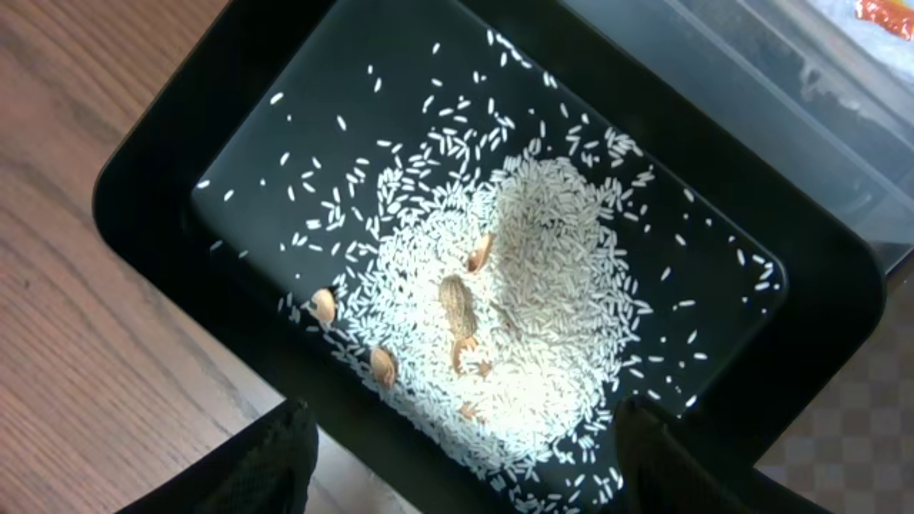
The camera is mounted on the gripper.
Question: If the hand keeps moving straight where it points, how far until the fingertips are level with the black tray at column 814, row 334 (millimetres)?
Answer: For the fingertips to be even with the black tray at column 814, row 334, the arm must advance 83mm.

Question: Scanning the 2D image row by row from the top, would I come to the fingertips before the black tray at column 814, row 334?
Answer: No.

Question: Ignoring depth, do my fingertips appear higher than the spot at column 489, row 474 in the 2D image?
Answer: Yes.

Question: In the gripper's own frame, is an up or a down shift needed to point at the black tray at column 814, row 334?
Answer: In gripper coordinates, pointing straight at the black tray at column 814, row 334 requires the gripper to move down.

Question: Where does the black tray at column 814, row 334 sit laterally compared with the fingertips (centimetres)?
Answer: The left/right gap between the gripper fingers and the black tray at column 814, row 334 measures 14.4cm to the right.

